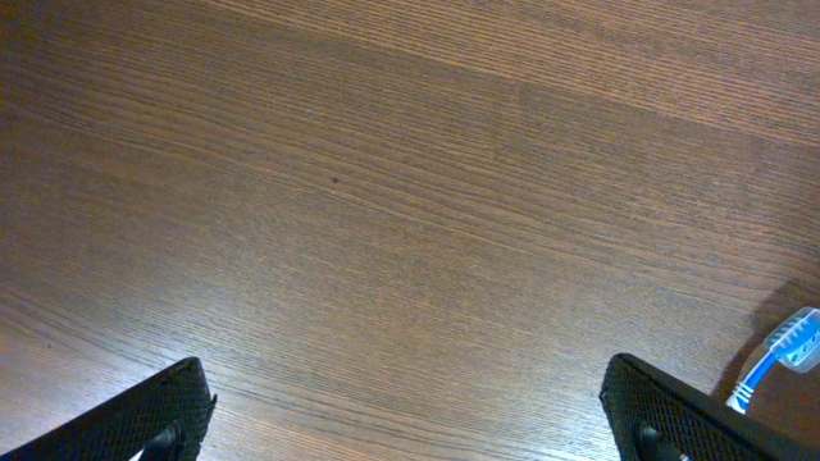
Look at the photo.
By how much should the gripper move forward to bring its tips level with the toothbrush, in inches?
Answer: 4.9 inches
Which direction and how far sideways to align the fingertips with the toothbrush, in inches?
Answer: Right by 9.1 inches
